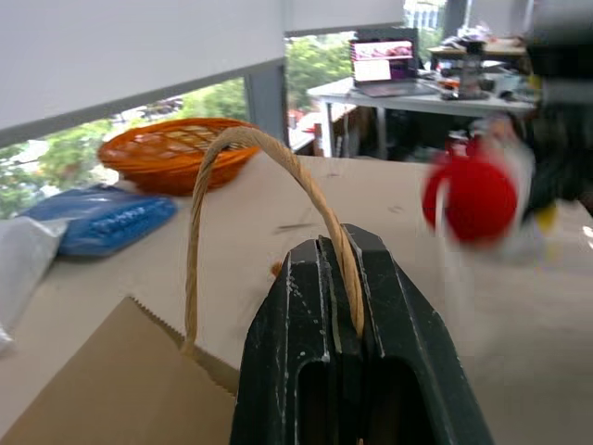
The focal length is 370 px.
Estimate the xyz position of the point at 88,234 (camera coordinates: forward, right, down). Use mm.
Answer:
(429, -245, 12)

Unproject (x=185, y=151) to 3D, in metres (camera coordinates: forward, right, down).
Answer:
(0.724, -0.219, -0.144)

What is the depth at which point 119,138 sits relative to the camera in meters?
0.65

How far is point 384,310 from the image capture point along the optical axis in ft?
0.20

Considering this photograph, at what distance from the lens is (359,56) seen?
4.859 feet

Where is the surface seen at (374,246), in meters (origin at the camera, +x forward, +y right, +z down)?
(0.077, 0.016, 0.005)

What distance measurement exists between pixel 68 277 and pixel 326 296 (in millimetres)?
456

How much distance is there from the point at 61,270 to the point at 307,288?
472mm

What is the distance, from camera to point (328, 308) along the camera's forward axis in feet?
0.21

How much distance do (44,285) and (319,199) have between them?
0.46 metres

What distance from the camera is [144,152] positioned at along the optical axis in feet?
2.23

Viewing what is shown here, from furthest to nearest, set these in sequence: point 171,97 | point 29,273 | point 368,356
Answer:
point 171,97, point 29,273, point 368,356

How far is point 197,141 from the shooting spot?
734 millimetres

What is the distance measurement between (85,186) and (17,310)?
242 mm

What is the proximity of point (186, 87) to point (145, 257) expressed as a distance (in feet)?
2.22

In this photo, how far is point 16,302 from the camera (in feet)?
1.20

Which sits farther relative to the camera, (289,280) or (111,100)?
(111,100)

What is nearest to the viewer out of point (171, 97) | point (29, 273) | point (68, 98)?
point (29, 273)

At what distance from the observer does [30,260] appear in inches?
15.62

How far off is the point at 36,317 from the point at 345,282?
418 millimetres

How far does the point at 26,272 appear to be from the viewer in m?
0.39

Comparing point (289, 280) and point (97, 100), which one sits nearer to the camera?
point (289, 280)

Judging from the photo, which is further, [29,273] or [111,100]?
[111,100]
